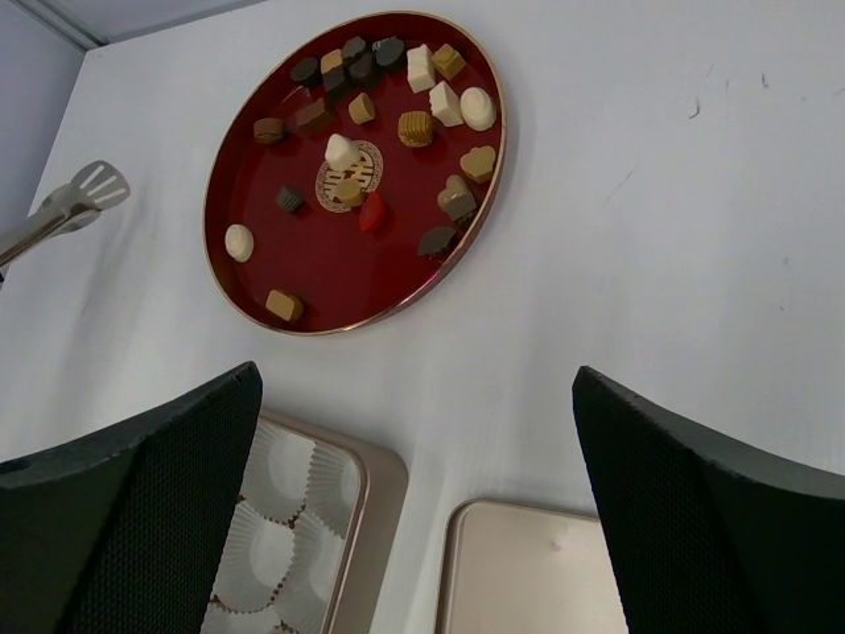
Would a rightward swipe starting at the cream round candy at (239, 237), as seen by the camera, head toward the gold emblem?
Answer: Yes
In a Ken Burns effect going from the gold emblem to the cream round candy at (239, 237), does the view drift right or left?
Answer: Left
